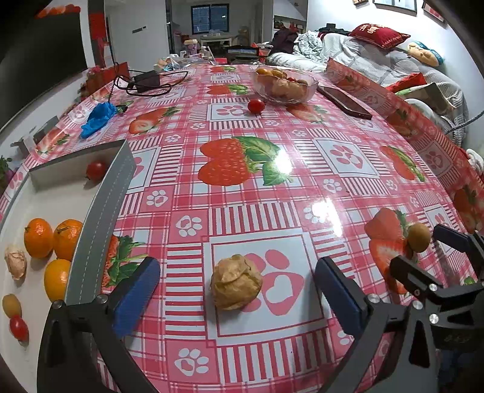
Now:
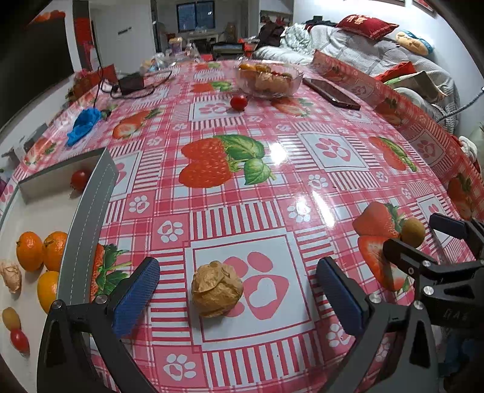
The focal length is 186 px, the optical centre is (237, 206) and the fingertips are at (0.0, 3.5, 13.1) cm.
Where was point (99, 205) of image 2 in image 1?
[116, 196]
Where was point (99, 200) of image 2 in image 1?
[116, 192]
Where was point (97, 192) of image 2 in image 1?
[115, 183]
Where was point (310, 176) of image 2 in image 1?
[325, 180]
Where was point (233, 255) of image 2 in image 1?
[251, 252]
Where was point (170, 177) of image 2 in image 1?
[189, 173]
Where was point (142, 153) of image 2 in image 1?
[160, 148]
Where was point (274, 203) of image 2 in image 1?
[291, 204]
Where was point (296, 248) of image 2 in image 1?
[312, 248]
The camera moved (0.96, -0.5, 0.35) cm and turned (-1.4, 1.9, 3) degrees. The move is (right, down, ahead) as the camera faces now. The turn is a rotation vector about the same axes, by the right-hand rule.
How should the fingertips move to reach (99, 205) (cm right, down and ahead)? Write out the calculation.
Same point in image 1: (116, 196)
Lens distortion: too large to triangulate
Depth by eye ~ 12.6 cm
Right of the camera ~ -11.6 cm
Down from the camera ~ -0.1 cm
Offset = (right, down, depth) - fingertips = (-11.6, -0.1, 12.6) - (0.0, 3.5, 13.1) = (-11.6, -3.6, -0.5) cm
Between the fingers? no
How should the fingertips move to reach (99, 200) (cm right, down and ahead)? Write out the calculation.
Same point in image 1: (116, 192)
Lens distortion: too large to triangulate
Depth by eye ~ 12.5 cm
Right of the camera ~ -11.6 cm
Down from the camera ~ -0.5 cm
Offset = (right, down, depth) - fingertips = (-11.6, -0.5, 12.5) - (0.0, 3.5, 13.1) = (-11.6, -4.0, -0.6) cm
Between the fingers? no
